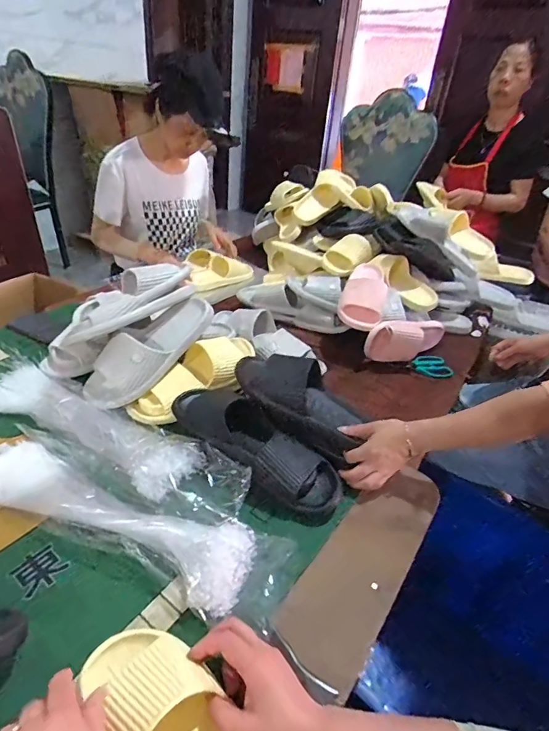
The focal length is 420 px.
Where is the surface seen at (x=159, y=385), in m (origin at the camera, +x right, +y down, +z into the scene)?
(-0.216, 0.038, 0.780)

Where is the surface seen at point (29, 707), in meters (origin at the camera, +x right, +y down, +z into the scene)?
(-0.206, 0.288, 0.349)

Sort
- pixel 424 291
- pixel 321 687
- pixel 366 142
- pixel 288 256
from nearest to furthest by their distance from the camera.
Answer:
pixel 321 687
pixel 424 291
pixel 288 256
pixel 366 142

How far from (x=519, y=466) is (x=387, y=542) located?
1.186 feet

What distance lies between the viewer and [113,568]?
0.534m

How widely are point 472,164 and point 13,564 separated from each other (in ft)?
6.508

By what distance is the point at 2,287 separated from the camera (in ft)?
4.679

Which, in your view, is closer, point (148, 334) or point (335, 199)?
point (148, 334)

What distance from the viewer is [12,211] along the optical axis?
2.239 metres

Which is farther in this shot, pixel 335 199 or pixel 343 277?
pixel 335 199

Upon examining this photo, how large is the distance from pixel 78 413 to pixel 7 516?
0.187m

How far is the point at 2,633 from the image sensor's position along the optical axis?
0.427 meters

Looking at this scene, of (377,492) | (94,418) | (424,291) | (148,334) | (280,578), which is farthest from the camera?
(424,291)

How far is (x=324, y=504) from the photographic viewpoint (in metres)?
0.624

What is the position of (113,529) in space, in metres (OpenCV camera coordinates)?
(-0.219, 0.224, 0.565)

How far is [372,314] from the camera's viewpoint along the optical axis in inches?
38.65

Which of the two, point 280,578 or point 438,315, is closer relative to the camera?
point 280,578

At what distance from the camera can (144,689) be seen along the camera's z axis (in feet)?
1.355

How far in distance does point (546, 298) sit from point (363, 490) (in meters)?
1.555

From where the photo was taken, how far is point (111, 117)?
240.8 centimetres

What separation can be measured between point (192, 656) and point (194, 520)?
174mm

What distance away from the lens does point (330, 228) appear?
1.332m

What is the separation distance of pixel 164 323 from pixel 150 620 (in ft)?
1.693
